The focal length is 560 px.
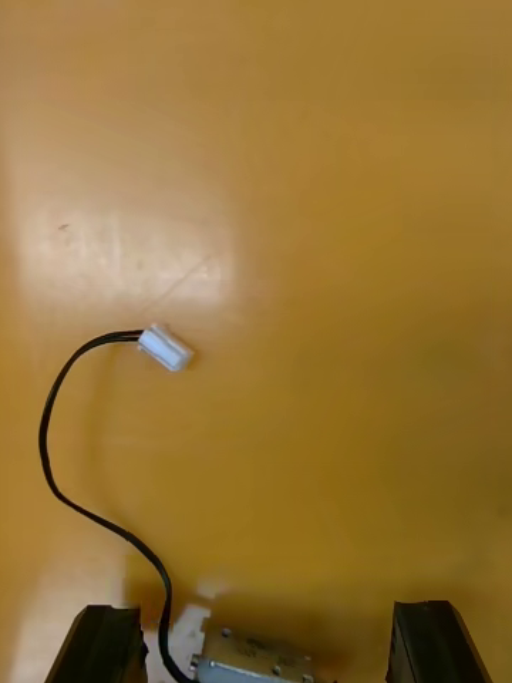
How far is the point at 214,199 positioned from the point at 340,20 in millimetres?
36

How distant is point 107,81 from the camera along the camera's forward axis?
0.098 metres

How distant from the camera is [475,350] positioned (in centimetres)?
9.8

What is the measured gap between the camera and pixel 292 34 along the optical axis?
0.095 meters

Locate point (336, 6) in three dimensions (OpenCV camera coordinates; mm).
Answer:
(13, -56, 94)

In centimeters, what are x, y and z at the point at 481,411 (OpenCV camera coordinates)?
(4.1, 1.3, 9.9)

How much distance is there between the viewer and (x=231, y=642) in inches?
4.07

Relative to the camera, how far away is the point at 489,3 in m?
0.091

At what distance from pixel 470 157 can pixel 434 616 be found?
0.255ft

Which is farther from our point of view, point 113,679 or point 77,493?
point 77,493

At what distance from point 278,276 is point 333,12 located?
0.045 m

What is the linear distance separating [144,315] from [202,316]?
0.035 feet

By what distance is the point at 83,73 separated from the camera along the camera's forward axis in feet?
0.324

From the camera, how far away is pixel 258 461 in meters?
0.104

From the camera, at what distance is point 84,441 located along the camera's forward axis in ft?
0.349

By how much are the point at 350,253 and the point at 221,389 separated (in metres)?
0.034

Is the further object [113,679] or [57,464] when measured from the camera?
[57,464]

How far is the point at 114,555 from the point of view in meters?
0.109

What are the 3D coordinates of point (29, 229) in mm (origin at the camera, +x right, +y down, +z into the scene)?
(-41, -20, 103)

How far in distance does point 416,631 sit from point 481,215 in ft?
0.231
